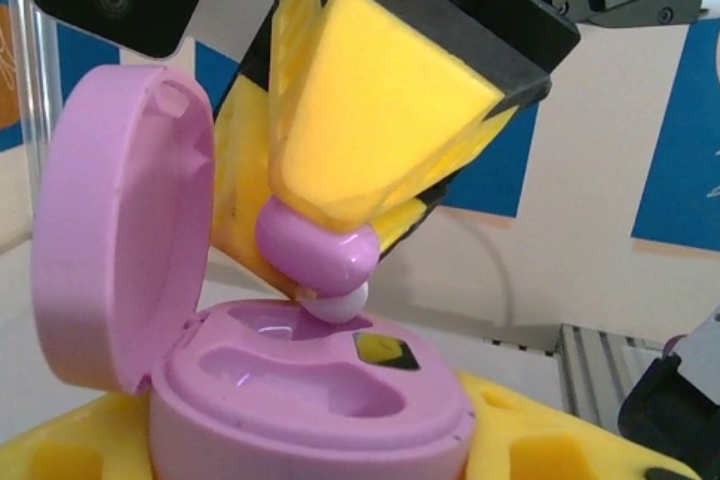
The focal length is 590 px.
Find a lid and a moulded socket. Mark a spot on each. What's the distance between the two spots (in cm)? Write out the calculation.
Lid: at (110, 240), depth ~ 6.9 cm
Moulded socket: at (302, 384), depth ~ 7.8 cm
Offset across the image ~ 3.0 cm
Depth offset = 7.8 - 6.9 = 0.9 cm
Straight-line distance = sqrt(offset across the image**2 + depth offset**2) = sqrt(3.0**2 + 0.9**2) = 3.1 cm
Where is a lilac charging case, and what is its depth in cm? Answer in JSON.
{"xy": [303, 433], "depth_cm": 6.4}
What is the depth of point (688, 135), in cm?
60.0
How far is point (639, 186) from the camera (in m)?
0.63
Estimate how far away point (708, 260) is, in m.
0.63
